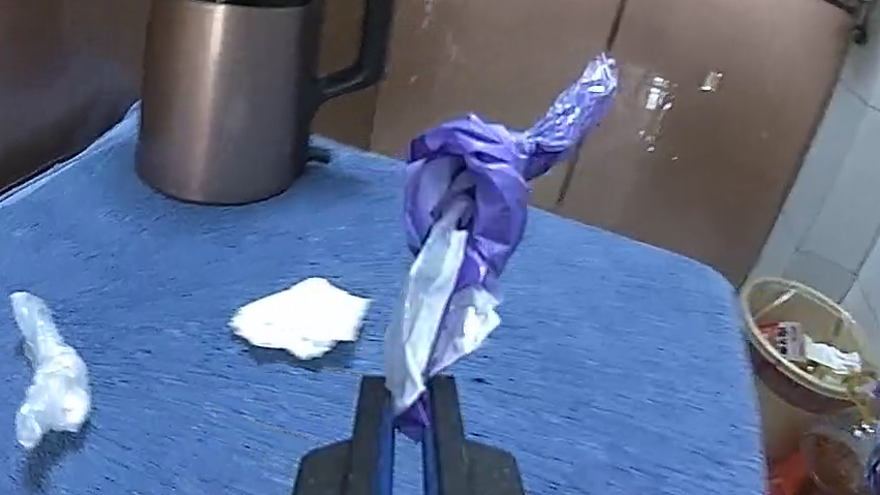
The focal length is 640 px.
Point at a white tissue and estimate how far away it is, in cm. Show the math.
Position in the image: (311, 316)
Endpoints: (251, 343), (361, 297)
Size in pixels = √((361 − 251)² + (343 − 297)²) = 119 px
True size ≈ 7.5 cm
Distance from the camera = focal length × true size ÷ size in pixels = 640 × 7.5 ÷ 119 = 40.3 cm
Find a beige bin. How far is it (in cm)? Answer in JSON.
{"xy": [792, 400], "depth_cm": 75.6}
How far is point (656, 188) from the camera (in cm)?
124.5
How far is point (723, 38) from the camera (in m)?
1.057
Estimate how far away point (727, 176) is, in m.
1.172
